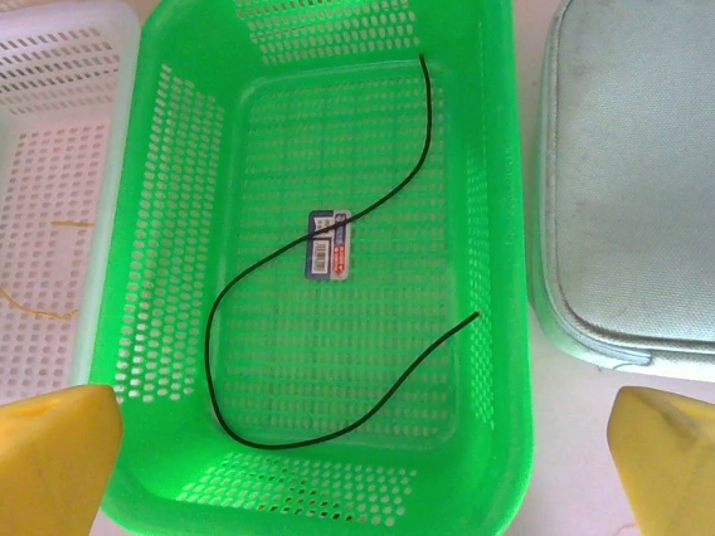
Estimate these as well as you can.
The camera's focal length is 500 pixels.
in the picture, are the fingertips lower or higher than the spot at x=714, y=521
The fingertips are higher in the picture.
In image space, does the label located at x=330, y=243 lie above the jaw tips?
Yes.
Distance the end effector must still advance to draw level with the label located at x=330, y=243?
27.0 centimetres forward.
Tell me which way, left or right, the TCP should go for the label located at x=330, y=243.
Left, I think.
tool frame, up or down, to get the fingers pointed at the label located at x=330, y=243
It's down in the gripper's frame.
